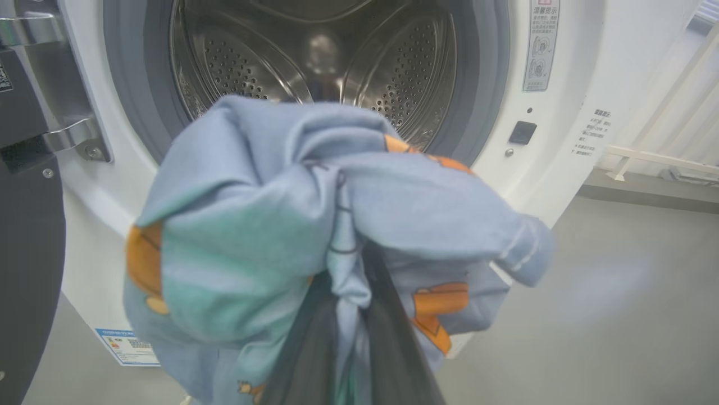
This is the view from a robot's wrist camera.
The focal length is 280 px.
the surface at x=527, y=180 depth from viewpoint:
29.7 cm
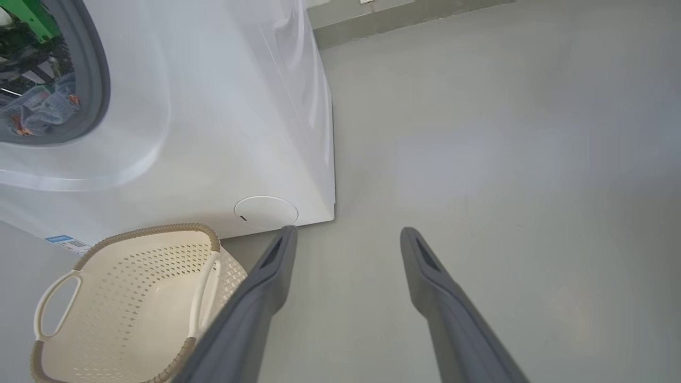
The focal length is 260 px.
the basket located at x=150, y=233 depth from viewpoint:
42.5 cm
